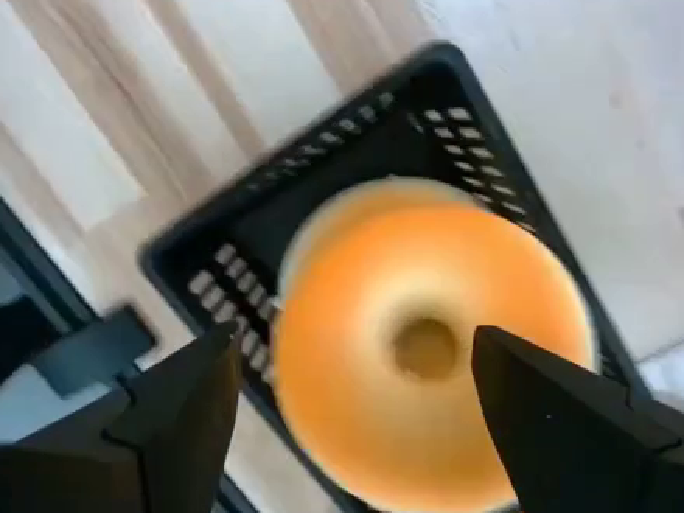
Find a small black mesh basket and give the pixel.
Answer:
(282, 210)

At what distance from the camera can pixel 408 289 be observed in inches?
4.64

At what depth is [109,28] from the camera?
0.591 ft

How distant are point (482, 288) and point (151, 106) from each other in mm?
143

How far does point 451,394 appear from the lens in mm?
117

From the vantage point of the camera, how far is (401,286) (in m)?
0.118

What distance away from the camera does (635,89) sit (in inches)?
7.42

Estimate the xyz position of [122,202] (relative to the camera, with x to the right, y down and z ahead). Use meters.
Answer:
(-0.090, -0.022, 0.202)

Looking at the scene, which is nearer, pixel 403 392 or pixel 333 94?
pixel 403 392

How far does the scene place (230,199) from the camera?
0.148m

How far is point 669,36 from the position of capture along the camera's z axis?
0.599ft

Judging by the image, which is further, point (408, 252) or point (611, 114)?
point (611, 114)

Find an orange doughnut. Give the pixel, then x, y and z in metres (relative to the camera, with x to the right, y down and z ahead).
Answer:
(428, 358), at (0.020, 0.024, 0.122)

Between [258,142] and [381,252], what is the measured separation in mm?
96

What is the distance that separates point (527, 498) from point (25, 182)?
0.209 meters

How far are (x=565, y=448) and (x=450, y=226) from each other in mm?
55

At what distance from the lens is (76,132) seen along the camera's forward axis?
192 mm

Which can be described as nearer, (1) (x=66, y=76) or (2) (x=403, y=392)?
(2) (x=403, y=392)

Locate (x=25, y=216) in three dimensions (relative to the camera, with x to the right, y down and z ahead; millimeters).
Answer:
(-133, -17, 204)
